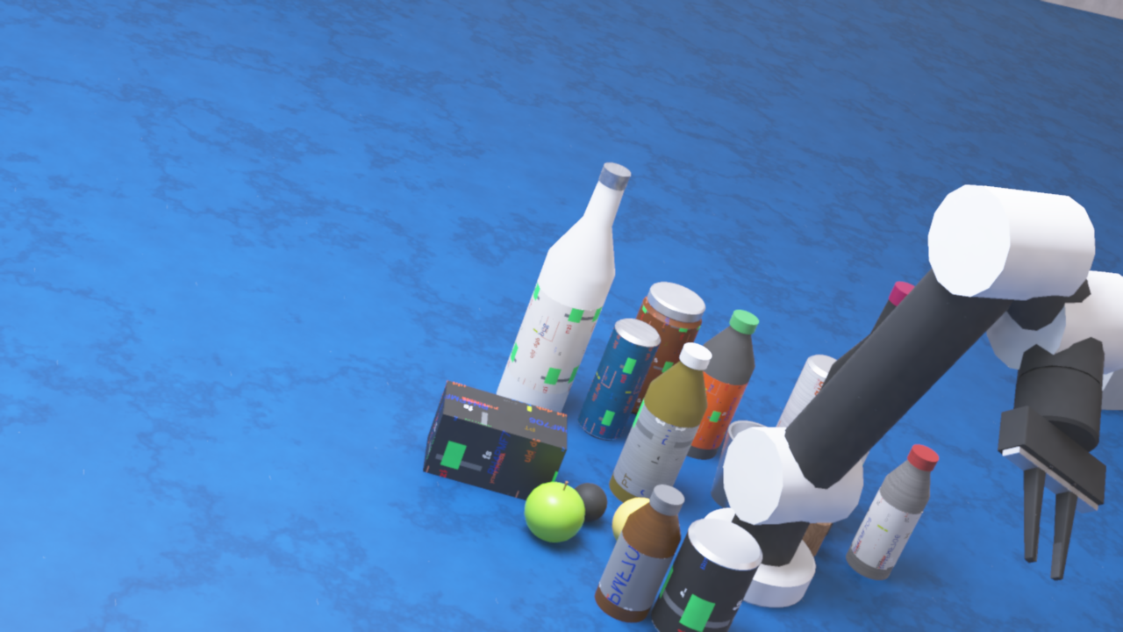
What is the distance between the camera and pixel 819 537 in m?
1.77

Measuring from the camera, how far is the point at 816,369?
1.88 m

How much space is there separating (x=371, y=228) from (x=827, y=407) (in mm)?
764

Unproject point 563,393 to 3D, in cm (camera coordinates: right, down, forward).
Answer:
(0.2, 8.6, 183.9)

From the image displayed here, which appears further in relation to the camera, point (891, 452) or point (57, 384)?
point (891, 452)

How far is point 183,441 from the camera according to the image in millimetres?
1597

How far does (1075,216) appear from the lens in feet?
4.67

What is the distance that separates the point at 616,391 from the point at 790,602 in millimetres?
303

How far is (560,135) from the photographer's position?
8.608ft

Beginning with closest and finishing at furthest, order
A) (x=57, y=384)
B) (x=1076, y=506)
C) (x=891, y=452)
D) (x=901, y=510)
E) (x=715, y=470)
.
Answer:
1. (x=1076, y=506)
2. (x=57, y=384)
3. (x=901, y=510)
4. (x=715, y=470)
5. (x=891, y=452)

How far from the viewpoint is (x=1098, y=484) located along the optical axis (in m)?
1.46

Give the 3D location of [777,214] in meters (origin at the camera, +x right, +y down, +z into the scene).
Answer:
(0.344, -0.161, 2.639)

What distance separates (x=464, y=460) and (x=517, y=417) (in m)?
0.07

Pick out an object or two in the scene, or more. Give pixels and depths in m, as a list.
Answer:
- ball (592, 500): 1.681 m

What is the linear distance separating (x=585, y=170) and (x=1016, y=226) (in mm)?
1213

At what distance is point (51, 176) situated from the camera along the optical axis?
6.440 ft

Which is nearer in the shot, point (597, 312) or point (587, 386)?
point (597, 312)

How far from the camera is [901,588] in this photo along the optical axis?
5.887 feet
